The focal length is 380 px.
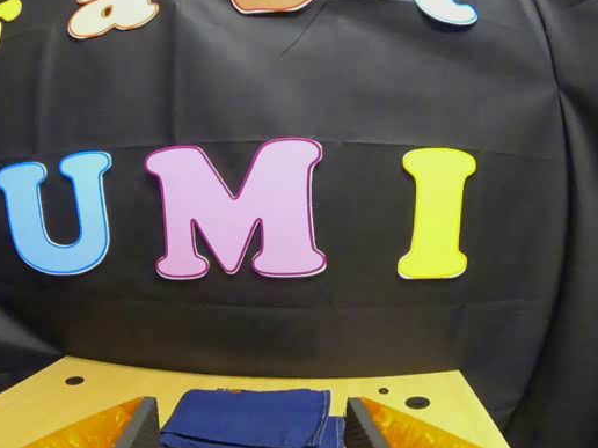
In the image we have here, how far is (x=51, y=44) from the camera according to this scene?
0.663m

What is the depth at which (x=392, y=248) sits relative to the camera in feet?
2.494

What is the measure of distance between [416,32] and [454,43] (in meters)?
0.093

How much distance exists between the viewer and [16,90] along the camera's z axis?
0.678m

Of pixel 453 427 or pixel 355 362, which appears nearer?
pixel 453 427

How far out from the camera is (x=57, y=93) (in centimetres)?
68.6

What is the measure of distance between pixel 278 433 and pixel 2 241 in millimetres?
848

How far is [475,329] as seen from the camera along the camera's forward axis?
0.790m

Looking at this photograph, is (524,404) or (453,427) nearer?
(453,427)

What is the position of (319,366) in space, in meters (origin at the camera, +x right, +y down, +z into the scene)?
(0.056, 0.375, 0.809)

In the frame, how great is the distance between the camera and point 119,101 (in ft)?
2.289

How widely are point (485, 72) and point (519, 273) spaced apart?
1.735 ft

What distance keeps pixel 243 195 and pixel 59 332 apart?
0.650 meters

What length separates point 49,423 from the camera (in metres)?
0.539

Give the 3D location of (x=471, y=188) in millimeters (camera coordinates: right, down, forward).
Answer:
(376, -91, 744)

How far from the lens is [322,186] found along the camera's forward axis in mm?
739

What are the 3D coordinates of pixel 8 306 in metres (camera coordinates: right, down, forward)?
(-0.792, 0.250, 0.768)

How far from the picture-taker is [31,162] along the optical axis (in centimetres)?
70.6

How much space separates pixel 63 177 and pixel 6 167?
0.194 meters

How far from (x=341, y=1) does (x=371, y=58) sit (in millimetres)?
168
